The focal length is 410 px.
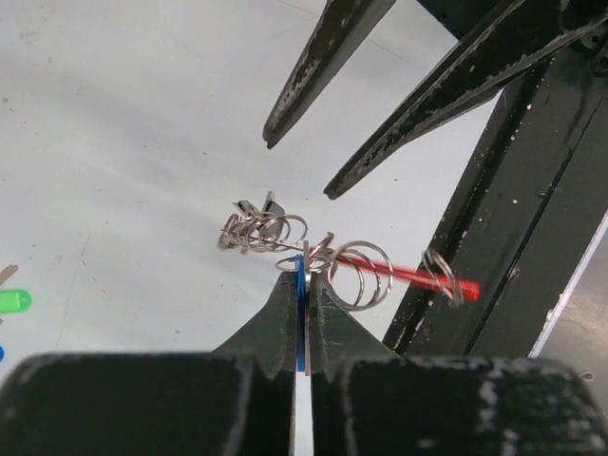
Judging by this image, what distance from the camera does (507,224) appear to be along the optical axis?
1.306 feet

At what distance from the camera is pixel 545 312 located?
0.407 m

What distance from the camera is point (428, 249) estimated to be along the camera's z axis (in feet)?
1.329

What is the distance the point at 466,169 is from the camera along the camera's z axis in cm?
39.5

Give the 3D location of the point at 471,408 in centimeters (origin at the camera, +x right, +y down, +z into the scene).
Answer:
(1.3, 1.4, 3.1)

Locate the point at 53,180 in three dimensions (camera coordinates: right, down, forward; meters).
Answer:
(-0.242, -0.046, 0.397)

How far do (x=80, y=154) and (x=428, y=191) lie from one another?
0.339 m

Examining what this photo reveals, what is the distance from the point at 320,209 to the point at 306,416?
325mm

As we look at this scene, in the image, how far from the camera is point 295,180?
1.301ft

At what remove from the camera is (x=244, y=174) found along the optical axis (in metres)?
0.396

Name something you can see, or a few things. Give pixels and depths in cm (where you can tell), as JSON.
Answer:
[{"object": "blue tag", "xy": [299, 314]}, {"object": "table", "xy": [47, 113], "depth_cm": 38.9}, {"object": "keyring", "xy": [363, 275]}, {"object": "keys", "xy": [252, 232]}]

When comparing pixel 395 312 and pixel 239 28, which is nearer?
pixel 239 28

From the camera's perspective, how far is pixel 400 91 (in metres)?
0.386

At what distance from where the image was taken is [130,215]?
40.1 centimetres

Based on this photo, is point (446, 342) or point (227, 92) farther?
point (446, 342)

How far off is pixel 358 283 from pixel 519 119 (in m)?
0.222

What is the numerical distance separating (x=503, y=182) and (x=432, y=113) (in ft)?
1.073
